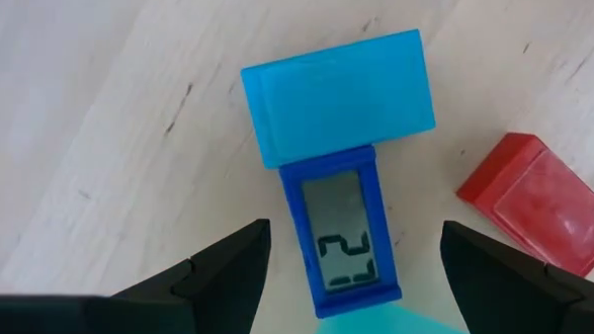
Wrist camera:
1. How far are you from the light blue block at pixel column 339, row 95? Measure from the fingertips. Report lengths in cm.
4.7 cm.
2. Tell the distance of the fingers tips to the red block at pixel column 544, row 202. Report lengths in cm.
7.8 cm.
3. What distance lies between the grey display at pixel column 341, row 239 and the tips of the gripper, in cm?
1.8 cm.
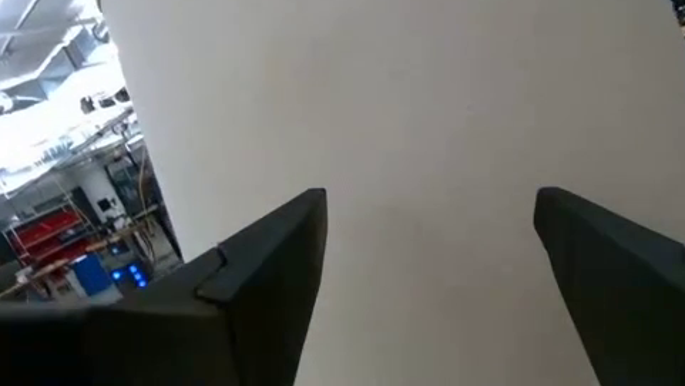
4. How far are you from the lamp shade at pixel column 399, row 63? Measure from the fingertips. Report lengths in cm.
6.2 cm.
